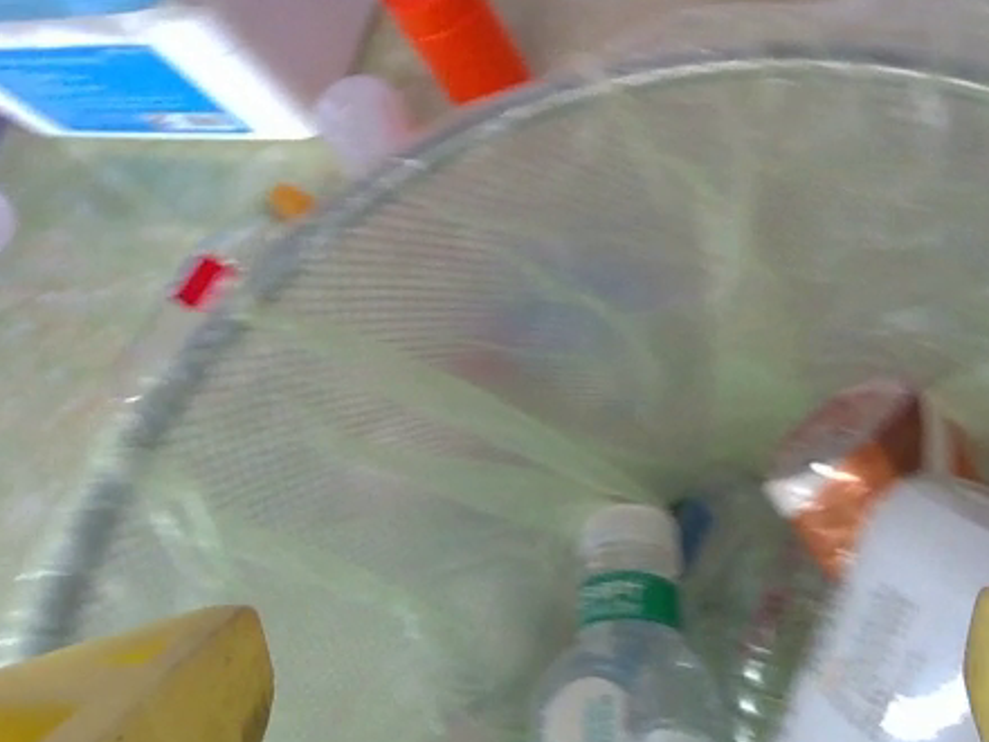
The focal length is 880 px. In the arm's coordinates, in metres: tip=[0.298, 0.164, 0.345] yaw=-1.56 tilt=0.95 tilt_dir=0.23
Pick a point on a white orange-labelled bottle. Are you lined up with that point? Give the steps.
White orange-labelled bottle: at (909, 655)
Spot straight below the gripper: (789, 702)
Error right in the picture ≈ 0.031 m
Error up in the picture ≈ 0.009 m
Picture right, in the arm's axes = (cos(yaw), sin(yaw)) = (cos(-1.56), sin(-1.56)) = (0.011, -1.000)
Picture up, in the arm's axes = (-sin(yaw), cos(yaw)) = (1.000, 0.011)
Move = error right * picture right + error up * picture up = 0.031 * (0.011, -1.000) + 0.009 * (1.000, 0.011) = (0.009, -0.031) m
Target = tip + move = (0.298, 0.164) + (0.009, -0.031) = (0.307, 0.133) m
Distance to move = sqrt(0.009^2 + (-0.031)^2) = 0.032 m
Lined up (within 0.02 m)? 0.032 >= 0.02, so no
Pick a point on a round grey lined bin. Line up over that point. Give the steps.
Round grey lined bin: at (437, 273)
Spot straight below the gripper: (789, 702)
Error right in the picture ≈ -0.067 m
Error up in the picture ≈ 0.097 m
Picture right, in the arm's axes = (cos(yaw), sin(yaw)) = (cos(-1.56), sin(-1.56)) = (0.011, -1.000)
Picture up, in the arm's axes = (-sin(yaw), cos(yaw)) = (1.000, 0.011)
Move = error right * picture right + error up * picture up = -0.067 * (0.011, -1.000) + 0.097 * (1.000, 0.011) = (0.096, 0.068) m
Target = tip + move = (0.298, 0.164) + (0.096, 0.068) = (0.394, 0.232) m
Distance to move = sqrt(0.096^2 + 0.068^2) = 0.118 m
Lined up before the move (within 0.02 m)? 0.118 >= 0.02, so no
